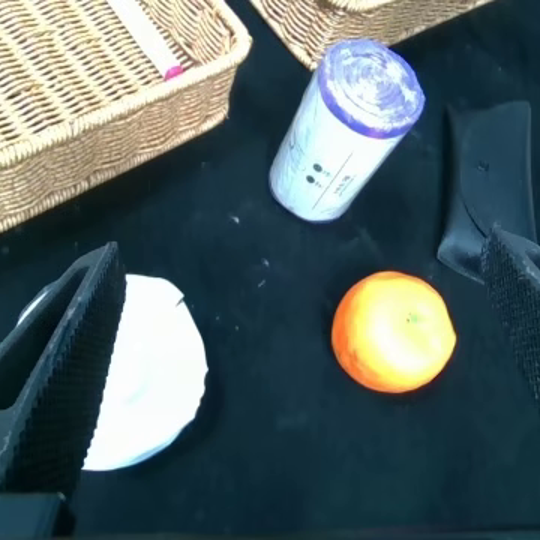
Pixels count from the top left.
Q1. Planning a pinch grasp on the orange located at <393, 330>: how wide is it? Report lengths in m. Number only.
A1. 0.073

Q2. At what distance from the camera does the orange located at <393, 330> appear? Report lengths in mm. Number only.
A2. 283

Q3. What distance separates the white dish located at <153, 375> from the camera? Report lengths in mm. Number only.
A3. 255

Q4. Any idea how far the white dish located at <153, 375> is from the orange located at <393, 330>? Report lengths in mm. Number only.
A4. 138

